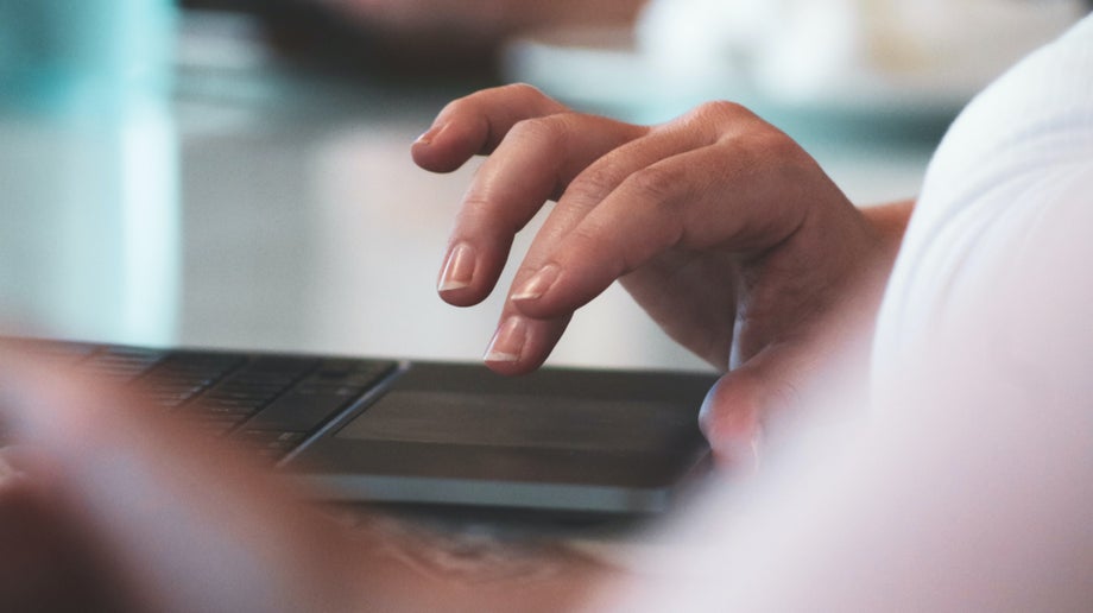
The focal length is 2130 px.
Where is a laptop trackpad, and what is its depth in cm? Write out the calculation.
Pixel: (518, 422)
Endpoints: (354, 418), (689, 425)
Size in pixels = sqrt((689 - 354)^2 + (425 - 418)^2) = 335 px
Real size: about 10.3 cm
Distance = focal length * real size / size in pixels = 2130 * 10.3 / 335 = 65.5 cm
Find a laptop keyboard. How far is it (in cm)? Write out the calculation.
Pixel: (235, 389)
Endpoints: (36, 349), (381, 381)
Size in pixels = sqrt((381 - 36)^2 + (381 - 349)^2) = 346 px
Real size: about 11.0 cm
Distance = focal length * real size / size in pixels = 2130 * 11.0 / 346 = 67.7 cm
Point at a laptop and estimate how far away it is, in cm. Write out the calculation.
Pixel: (434, 425)
Endpoints: (30, 345), (705, 459)
Size in pixels = sqrt((705 - 30)^2 + (459 - 345)^2) = 685 px
Real size: about 20.7 cm
Distance = focal length * real size / size in pixels = 2130 * 20.7 / 685 = 64.4 cm
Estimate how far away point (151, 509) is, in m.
0.486
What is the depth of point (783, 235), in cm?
70.5
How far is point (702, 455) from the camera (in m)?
0.629
